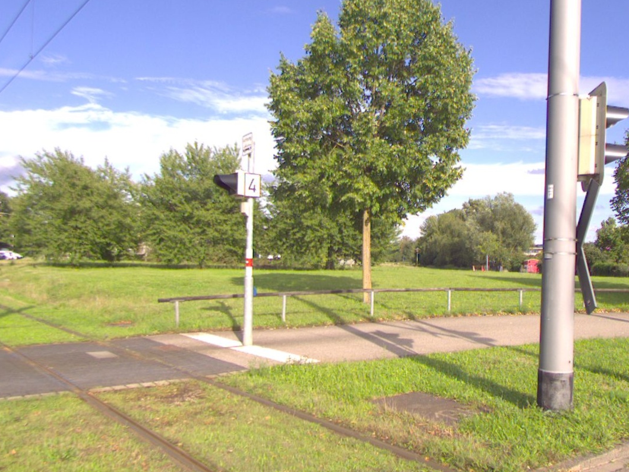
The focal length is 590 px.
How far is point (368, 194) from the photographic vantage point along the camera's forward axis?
53.2 feet

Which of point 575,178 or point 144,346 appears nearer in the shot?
point 575,178

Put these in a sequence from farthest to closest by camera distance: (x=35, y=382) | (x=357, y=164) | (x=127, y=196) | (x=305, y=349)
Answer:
1. (x=127, y=196)
2. (x=357, y=164)
3. (x=305, y=349)
4. (x=35, y=382)

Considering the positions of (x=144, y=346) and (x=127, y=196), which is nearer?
(x=144, y=346)

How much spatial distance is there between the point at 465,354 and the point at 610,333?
4.36m

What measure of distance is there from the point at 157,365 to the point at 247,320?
4.62 m

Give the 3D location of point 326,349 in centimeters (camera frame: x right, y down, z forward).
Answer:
(20, 179, 963)

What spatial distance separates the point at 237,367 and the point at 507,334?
19.3 feet

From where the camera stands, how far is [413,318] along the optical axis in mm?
13903

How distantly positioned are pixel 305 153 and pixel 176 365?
29.4ft

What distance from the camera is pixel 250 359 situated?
345 inches

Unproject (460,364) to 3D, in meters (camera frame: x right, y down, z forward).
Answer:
(2.06, 1.73, 8.07)

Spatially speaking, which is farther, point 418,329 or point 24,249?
point 24,249

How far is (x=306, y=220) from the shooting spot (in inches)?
1601

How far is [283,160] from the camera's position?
55.3 ft

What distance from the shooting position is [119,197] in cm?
4776

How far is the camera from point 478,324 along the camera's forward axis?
1281cm

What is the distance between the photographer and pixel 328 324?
43.2 feet

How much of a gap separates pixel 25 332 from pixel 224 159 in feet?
116

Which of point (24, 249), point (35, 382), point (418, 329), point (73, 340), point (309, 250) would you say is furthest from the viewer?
point (24, 249)

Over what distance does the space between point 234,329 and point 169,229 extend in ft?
104

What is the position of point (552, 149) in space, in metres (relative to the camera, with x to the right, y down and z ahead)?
(2.30, -0.81, 5.57)

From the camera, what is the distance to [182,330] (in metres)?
12.1
